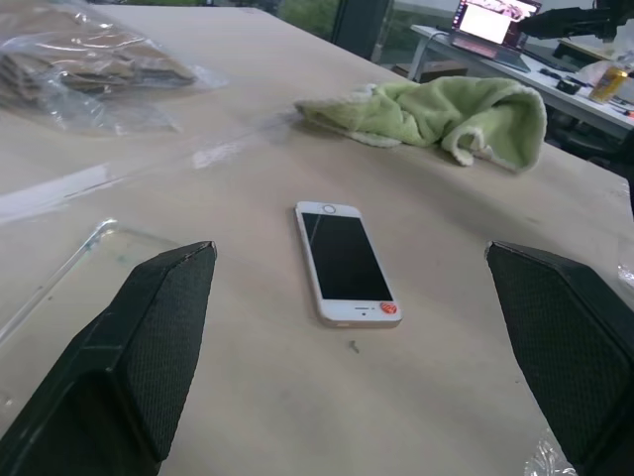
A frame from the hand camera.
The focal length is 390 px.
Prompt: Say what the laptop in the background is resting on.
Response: The laptop is on a white desk.

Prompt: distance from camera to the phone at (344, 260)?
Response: approx. 0.274 m

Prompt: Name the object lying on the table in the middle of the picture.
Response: It is a white smartphone with a dark screen.

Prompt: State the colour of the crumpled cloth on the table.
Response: Light green.

